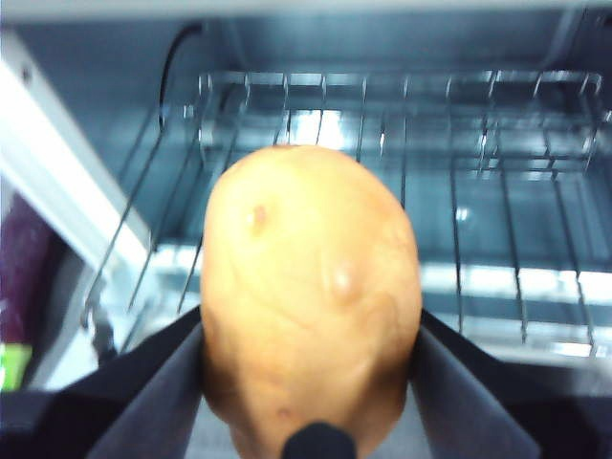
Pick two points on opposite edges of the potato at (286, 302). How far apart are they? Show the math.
Actual span ≈ 5.2 cm
Edge pixels: (201, 302), (421, 302)
Span in the image = 421 − 201 = 220 px
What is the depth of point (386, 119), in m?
0.319
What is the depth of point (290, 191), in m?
0.091
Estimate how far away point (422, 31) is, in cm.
31.2
